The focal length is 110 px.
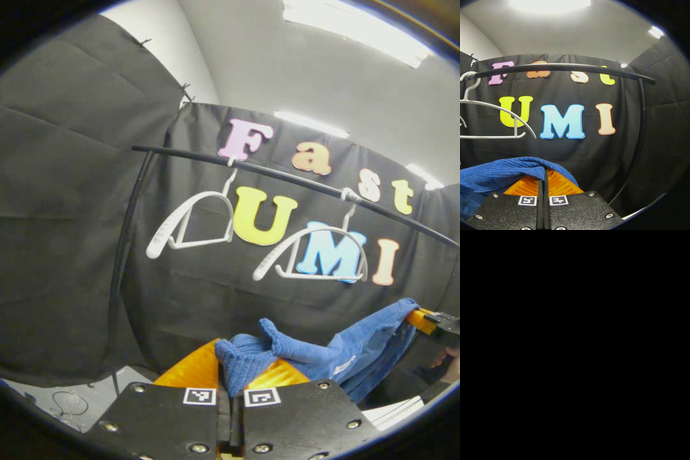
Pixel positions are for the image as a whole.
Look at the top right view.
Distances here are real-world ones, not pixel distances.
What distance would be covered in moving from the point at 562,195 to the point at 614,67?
1.322 meters

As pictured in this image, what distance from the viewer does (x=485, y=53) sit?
1.417 m

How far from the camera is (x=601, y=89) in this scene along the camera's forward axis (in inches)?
38.60

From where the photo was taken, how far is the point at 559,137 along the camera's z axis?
2.663ft

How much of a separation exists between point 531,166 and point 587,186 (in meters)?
0.958

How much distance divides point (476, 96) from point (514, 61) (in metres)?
0.597

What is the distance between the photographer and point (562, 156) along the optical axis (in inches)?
30.66

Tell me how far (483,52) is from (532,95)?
87.48 inches

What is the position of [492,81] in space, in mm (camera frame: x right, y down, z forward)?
(-807, -418, 793)

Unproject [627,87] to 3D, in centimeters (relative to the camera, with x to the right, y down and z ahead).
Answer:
(56.7, -31.2, 97.9)

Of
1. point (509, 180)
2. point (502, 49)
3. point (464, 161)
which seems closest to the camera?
point (509, 180)

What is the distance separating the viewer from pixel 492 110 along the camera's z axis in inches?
29.35

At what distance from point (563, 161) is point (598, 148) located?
1.028ft

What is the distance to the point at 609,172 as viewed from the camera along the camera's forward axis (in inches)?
33.01

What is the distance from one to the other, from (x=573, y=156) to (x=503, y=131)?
635mm

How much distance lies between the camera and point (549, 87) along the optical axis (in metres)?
0.908

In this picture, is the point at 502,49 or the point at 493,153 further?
the point at 502,49

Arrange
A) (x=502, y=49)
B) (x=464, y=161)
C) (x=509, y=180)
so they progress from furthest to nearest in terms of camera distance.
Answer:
(x=502, y=49)
(x=464, y=161)
(x=509, y=180)

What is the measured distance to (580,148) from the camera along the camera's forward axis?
821 mm

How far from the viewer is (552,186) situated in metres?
0.081

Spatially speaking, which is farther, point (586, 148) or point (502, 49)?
point (502, 49)

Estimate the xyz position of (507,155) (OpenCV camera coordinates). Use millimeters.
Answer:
(-524, 379, 673)
